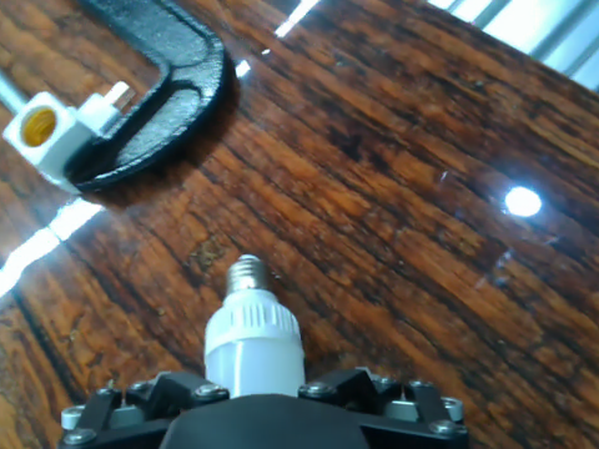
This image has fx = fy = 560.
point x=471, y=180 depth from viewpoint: 31 centimeters
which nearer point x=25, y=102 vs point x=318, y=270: point x=318, y=270
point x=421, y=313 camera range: 30 centimeters
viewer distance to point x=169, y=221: 35 centimeters
